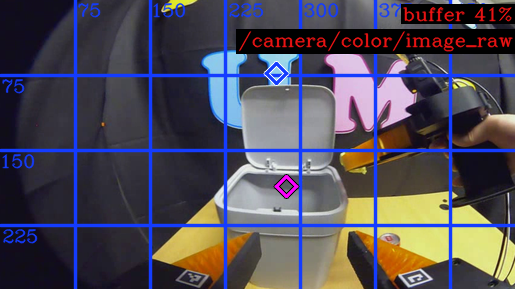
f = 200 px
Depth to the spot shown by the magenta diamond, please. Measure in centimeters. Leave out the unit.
45.1
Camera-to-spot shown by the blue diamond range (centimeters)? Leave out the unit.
57.6
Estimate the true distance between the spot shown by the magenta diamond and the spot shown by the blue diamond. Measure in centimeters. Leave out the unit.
39.4
